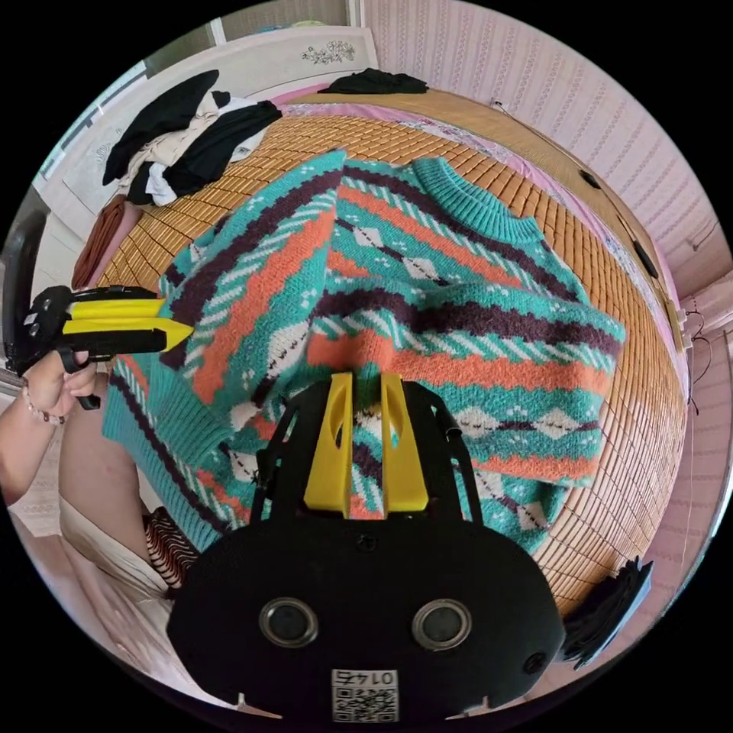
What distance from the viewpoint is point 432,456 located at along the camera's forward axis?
0.07 m

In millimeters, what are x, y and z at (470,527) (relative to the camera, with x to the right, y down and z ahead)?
(28, 41, 45)

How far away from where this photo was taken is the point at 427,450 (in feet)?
0.25

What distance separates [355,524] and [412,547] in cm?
1.6

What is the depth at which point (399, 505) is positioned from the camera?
0.06m

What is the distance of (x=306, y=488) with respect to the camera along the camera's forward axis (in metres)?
0.06

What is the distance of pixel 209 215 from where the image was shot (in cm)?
23.9

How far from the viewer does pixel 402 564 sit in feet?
0.13

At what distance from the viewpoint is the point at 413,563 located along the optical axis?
0.04 m

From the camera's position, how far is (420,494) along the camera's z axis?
0.199ft

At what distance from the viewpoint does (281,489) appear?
0.06 meters

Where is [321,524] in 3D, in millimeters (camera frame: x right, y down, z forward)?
(-12, 39, 48)

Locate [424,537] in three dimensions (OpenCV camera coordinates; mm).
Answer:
(15, 41, 44)
